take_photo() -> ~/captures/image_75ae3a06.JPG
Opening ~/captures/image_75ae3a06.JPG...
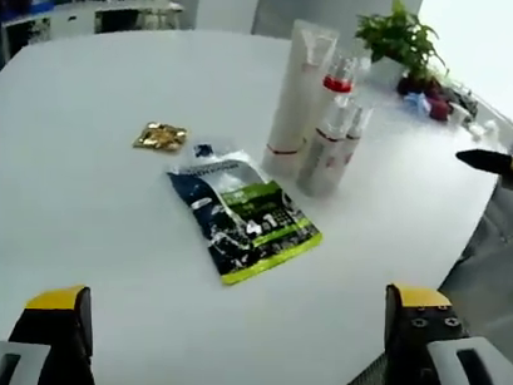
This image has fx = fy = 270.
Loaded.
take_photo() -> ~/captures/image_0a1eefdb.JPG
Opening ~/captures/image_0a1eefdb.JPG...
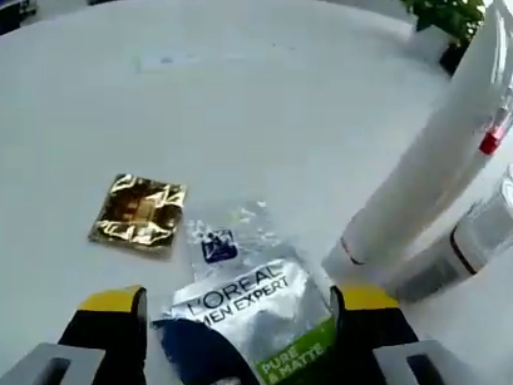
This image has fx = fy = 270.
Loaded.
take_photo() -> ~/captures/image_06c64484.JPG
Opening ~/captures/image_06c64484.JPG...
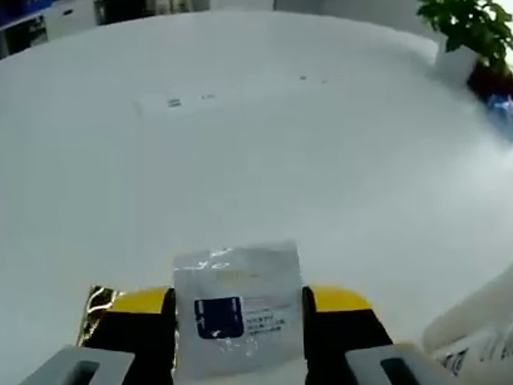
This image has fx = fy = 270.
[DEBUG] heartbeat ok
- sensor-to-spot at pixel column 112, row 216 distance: 0.178 meters
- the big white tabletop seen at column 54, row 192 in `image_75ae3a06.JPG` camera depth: 0.226 meters
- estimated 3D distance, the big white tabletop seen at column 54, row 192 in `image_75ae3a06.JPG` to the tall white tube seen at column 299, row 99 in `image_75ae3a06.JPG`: 0.286 meters
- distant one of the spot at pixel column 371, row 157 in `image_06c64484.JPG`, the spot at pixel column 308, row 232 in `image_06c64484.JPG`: The spot at pixel column 371, row 157 in `image_06c64484.JPG`
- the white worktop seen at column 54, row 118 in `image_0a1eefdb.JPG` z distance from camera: 0.226 meters
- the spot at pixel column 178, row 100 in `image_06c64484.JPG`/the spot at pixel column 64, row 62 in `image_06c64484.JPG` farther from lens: The spot at pixel column 64, row 62 in `image_06c64484.JPG`
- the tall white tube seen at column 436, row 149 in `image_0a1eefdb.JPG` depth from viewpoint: 0.083 meters
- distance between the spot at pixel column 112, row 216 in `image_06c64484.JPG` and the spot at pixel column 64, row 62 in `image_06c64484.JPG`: 0.415 meters
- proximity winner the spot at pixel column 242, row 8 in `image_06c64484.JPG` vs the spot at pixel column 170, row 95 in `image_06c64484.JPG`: The spot at pixel column 170, row 95 in `image_06c64484.JPG`
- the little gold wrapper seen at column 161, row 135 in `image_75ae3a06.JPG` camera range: 0.341 meters
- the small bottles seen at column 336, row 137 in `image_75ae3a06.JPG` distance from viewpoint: 0.268 meters
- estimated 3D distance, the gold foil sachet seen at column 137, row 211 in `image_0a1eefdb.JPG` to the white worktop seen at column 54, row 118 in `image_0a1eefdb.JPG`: 0.174 meters
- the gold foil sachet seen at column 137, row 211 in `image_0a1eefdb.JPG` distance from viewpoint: 0.181 meters
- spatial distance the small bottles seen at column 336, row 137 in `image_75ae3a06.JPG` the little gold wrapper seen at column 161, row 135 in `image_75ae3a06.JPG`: 0.228 meters
